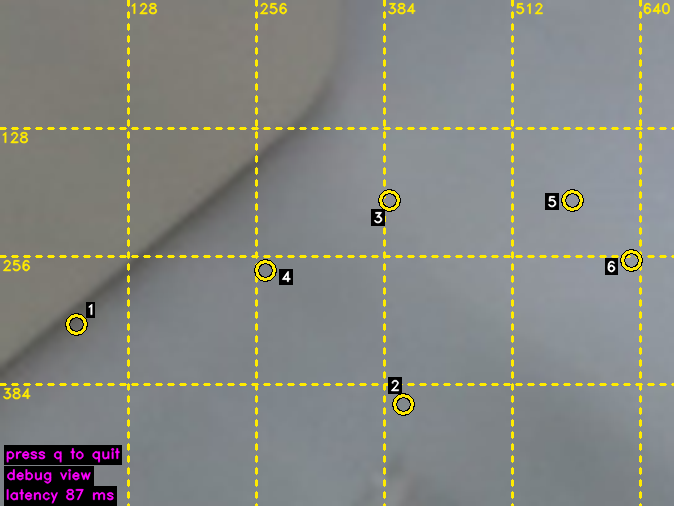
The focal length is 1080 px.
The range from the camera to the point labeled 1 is 23.8 cm.
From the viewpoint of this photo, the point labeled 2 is 22.6 cm away.
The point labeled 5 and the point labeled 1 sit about 11.7 cm from each other.
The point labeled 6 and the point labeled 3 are 5.6 cm apart.
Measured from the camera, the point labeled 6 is 24.6 cm away.
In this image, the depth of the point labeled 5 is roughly 25.6 cm.
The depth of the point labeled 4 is 24.7 cm.
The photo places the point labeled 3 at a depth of 25.8 cm.
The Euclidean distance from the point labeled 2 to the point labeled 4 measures 4.6 cm.
